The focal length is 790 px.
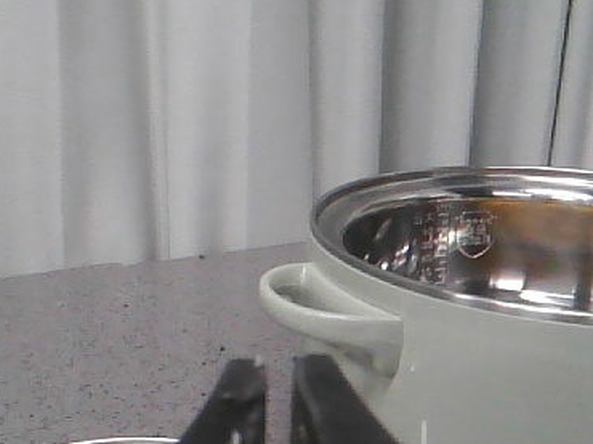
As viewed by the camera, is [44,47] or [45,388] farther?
[44,47]

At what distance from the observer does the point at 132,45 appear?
69.5 centimetres

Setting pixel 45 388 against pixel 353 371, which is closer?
pixel 353 371

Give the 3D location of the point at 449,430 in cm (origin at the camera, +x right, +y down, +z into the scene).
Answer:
(5.9, 8.0, 30.7)

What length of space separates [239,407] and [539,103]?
0.880m

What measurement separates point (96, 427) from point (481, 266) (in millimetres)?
253

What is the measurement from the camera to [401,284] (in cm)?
30.7

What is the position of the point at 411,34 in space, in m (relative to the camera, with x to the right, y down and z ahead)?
(0.120, -0.197, 0.835)

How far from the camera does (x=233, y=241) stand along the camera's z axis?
2.501ft

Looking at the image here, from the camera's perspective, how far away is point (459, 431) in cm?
30.5

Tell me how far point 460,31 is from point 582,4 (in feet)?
0.550

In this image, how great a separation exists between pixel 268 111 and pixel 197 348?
26.6 cm

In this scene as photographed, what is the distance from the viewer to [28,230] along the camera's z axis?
67.8 centimetres

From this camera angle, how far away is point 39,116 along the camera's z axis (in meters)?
0.654

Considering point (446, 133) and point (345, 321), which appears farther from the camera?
point (446, 133)

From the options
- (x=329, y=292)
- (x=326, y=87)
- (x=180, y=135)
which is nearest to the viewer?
(x=329, y=292)

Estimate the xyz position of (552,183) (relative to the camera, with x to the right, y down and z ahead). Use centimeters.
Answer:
(15.8, -2.4, 49.6)

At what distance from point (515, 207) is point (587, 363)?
0.225 meters

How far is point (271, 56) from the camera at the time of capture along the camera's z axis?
723 mm

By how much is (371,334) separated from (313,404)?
0.694ft

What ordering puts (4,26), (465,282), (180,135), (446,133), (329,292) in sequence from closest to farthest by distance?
1. (329,292)
2. (465,282)
3. (4,26)
4. (180,135)
5. (446,133)

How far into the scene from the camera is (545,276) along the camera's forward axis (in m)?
0.498

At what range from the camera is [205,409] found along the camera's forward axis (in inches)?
3.59
